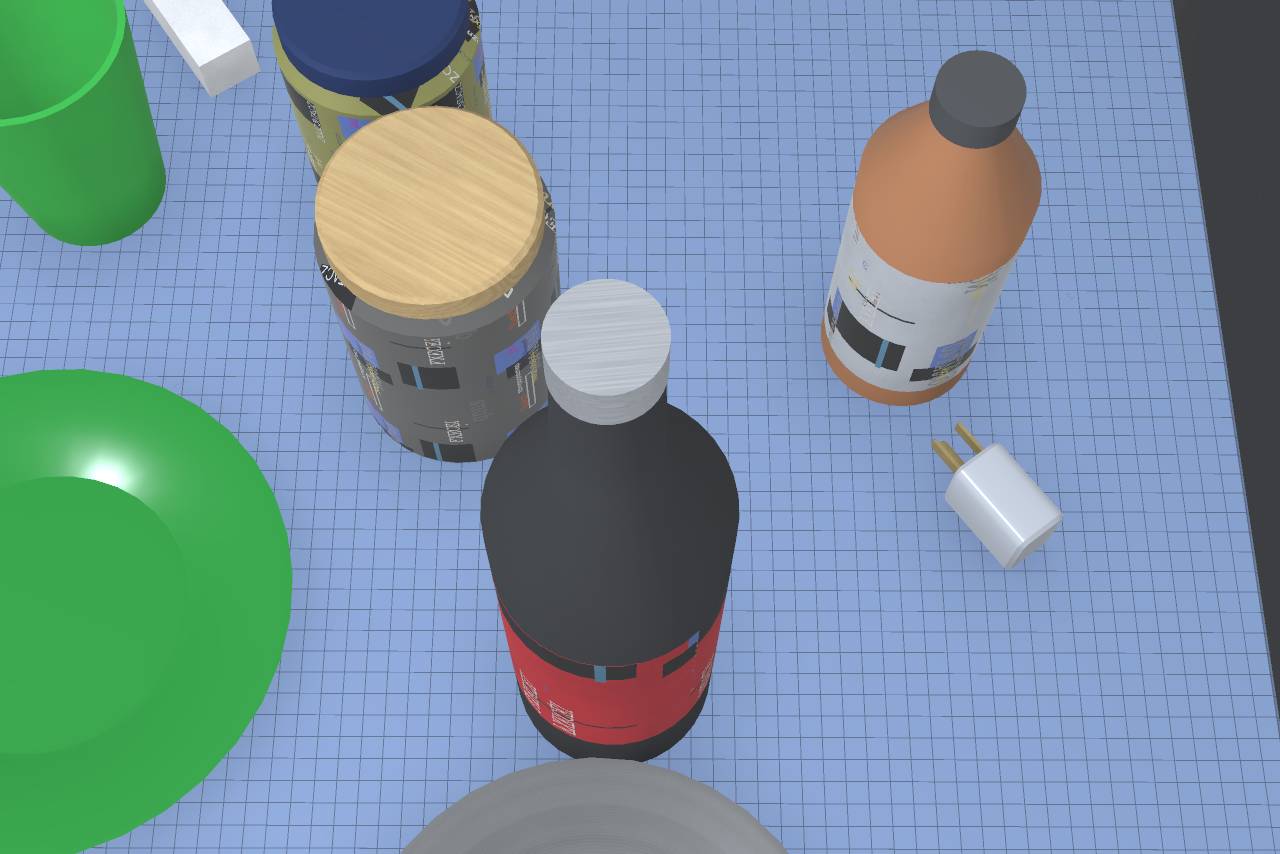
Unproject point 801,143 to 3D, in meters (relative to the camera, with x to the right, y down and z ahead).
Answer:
(0.073, -0.128, 0.761)

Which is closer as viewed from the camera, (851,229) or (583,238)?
(851,229)

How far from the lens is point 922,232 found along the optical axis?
1.930ft

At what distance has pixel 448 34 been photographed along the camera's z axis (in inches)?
24.15

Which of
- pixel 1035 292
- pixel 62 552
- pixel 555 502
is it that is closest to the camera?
pixel 555 502

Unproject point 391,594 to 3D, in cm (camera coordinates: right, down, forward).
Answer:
(-10.0, 6.7, 67.7)

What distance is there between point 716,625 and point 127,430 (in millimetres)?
283

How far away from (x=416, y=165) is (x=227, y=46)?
0.685ft

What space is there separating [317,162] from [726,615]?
0.245 m

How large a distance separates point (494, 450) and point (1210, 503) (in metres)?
0.296

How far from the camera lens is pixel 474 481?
69.6cm

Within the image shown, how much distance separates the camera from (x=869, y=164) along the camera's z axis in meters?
0.600

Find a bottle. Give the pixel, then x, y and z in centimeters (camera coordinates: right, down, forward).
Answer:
(932,234), at (10.2, -6.7, 58.7)

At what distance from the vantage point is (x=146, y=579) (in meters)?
0.674

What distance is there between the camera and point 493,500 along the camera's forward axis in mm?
484

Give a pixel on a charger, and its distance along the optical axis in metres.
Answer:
[998,500], 0.659 metres

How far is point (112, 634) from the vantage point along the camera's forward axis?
665 millimetres

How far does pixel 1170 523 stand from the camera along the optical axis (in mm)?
691

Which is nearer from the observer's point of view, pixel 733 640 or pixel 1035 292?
pixel 733 640
